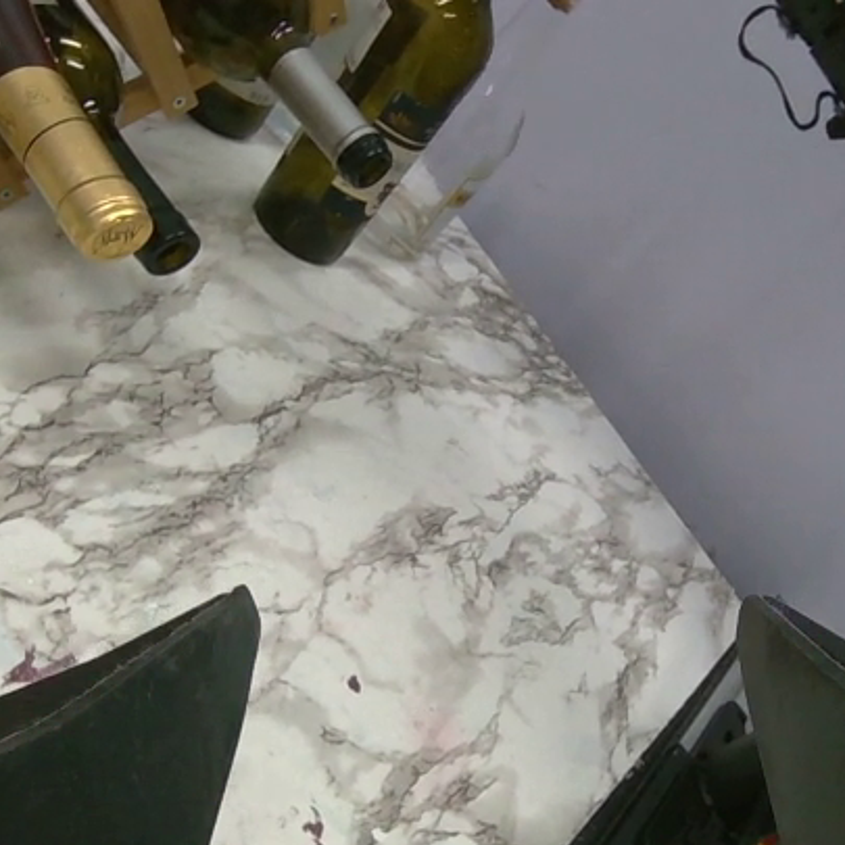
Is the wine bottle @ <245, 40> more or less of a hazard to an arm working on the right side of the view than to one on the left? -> less
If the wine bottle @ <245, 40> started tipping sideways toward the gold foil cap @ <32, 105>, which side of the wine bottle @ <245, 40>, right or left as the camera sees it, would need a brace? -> left
